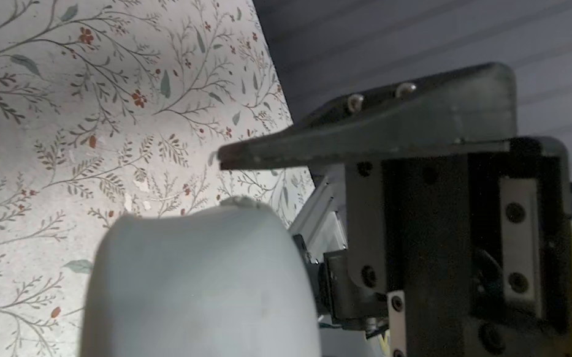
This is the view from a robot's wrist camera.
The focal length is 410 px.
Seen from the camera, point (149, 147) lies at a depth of 40 centimetres.
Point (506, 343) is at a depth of 13 centimetres.
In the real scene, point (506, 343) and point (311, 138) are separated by 8 centimetres, point to point.
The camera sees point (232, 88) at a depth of 57 centimetres.
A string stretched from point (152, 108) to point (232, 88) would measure 18 centimetres.
